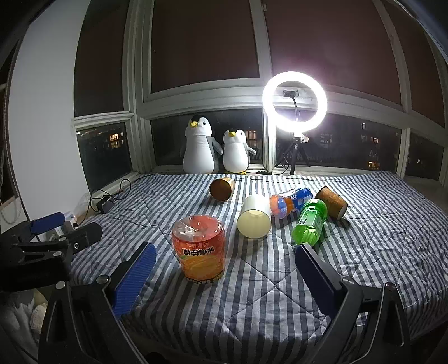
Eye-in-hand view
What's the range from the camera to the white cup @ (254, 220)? 37 centimeters
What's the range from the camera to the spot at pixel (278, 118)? 66 centimeters
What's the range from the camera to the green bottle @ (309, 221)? 32 centimeters
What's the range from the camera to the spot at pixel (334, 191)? 57 centimeters
